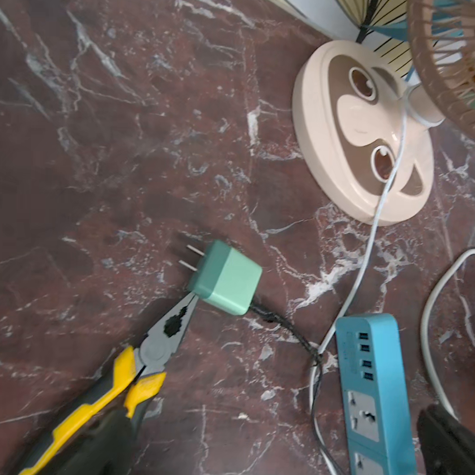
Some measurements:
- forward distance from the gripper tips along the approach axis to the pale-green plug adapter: 130mm
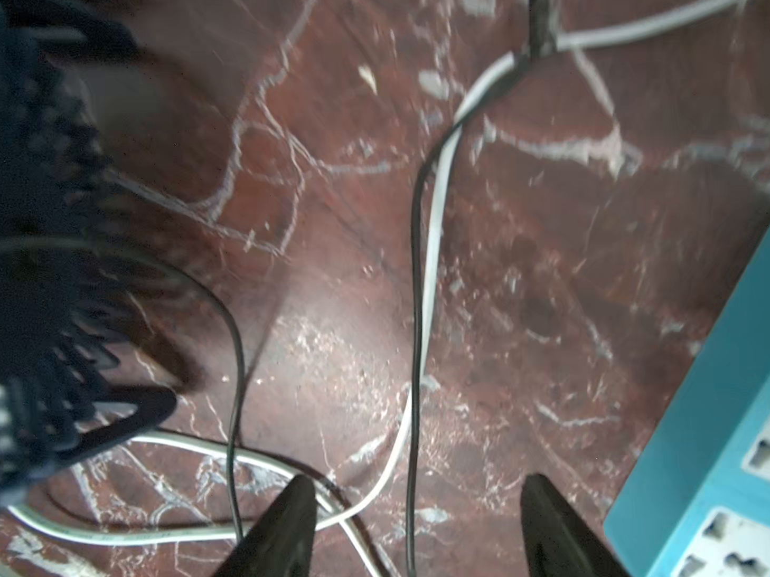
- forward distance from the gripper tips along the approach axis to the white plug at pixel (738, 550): 17mm
